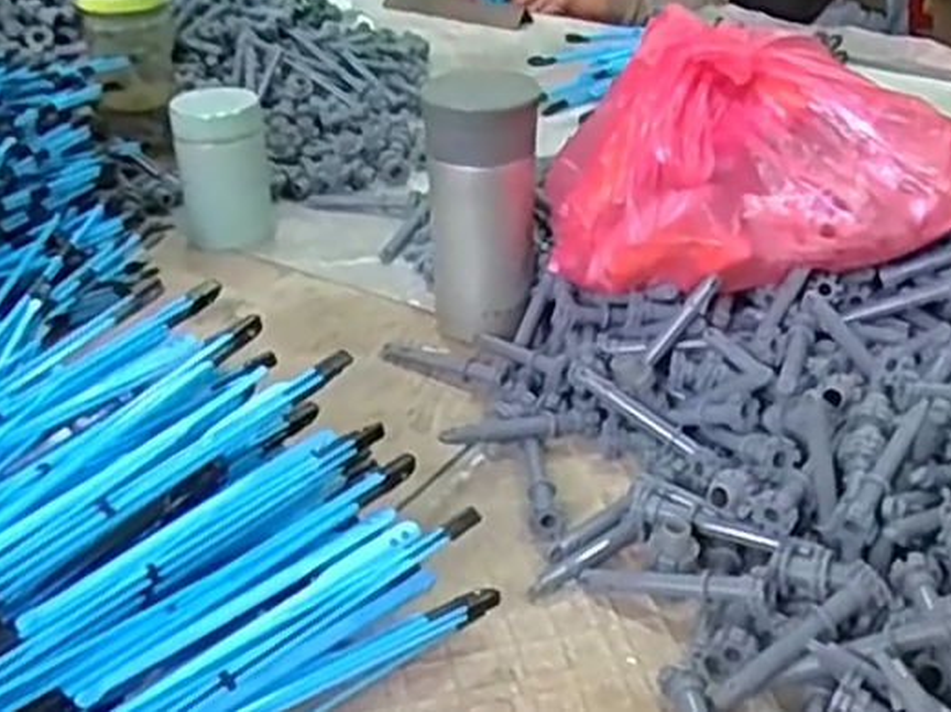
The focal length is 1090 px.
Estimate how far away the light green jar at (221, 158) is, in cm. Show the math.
Endpoints: (212, 86), (238, 250)
Physical size ≈ 12.9 cm
Size in pixels = √((238 − 212)² + (250 − 86)²) = 166 px
Depth = focal length × physical size ÷ size in pixels = 1090 × 12.9 ÷ 166 = 84.7 cm
